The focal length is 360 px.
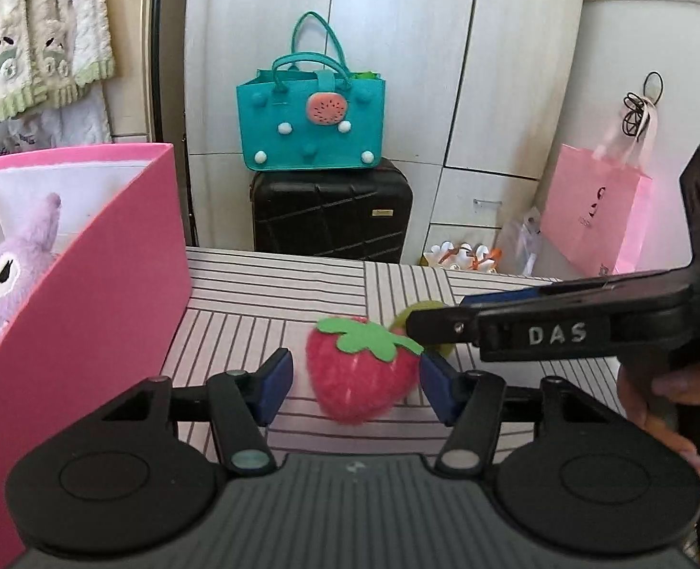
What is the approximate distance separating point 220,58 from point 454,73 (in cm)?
58.2

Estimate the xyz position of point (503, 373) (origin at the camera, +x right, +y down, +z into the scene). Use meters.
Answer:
(0.103, 0.060, 0.220)

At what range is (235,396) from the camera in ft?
0.293

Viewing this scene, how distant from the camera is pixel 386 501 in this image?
49mm

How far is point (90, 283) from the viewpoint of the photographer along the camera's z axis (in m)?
0.112

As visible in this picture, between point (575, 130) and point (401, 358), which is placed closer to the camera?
point (401, 358)

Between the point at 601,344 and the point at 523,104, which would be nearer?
the point at 601,344

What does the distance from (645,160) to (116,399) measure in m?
0.880

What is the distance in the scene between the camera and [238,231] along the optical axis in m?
1.008

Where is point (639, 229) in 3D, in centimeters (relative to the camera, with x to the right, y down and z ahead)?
(59.2, -10.7, 54.6)

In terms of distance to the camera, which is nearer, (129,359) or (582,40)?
(129,359)

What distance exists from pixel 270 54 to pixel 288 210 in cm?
39.5

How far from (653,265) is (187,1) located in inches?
47.07

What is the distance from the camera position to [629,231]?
551mm

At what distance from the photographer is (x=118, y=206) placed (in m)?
0.128

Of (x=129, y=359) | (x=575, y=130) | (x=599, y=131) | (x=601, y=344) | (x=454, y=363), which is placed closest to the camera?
(x=601, y=344)

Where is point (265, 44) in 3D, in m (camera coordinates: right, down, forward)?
(-0.202, -0.563, 0.687)

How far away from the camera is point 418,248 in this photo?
3.644 feet

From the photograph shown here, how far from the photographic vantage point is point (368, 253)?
82.1 centimetres

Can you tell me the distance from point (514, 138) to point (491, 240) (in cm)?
35.2

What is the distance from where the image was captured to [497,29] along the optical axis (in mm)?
684

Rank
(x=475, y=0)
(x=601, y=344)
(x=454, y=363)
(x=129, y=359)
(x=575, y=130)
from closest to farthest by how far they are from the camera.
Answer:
(x=601, y=344) < (x=129, y=359) < (x=454, y=363) < (x=475, y=0) < (x=575, y=130)

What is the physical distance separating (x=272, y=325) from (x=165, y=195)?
0.107 meters
